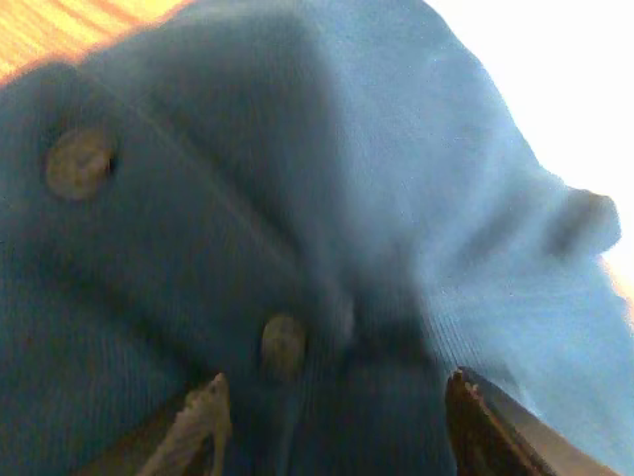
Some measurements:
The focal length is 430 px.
> Which sits closer to the camera, the spot at (502, 427) or the spot at (621, 46), in this frame?
spot at (502, 427)
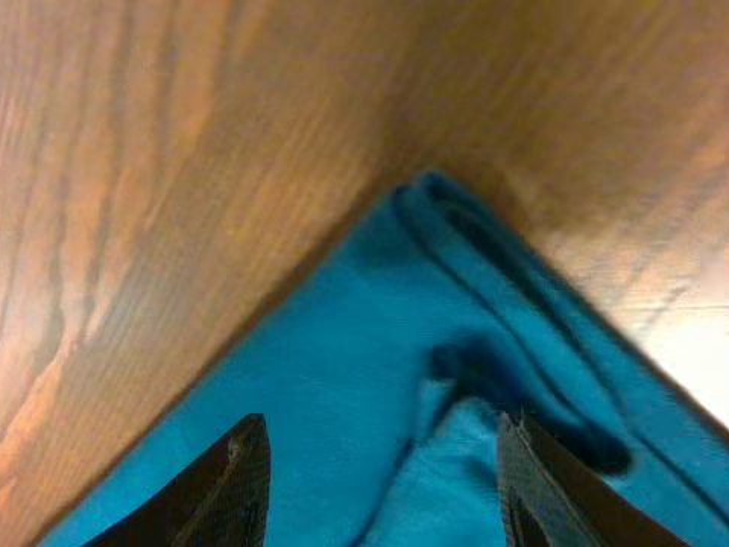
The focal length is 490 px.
> Which sits closer to the camera, the spot at (96, 73) or the spot at (656, 101), in this frame?
spot at (656, 101)
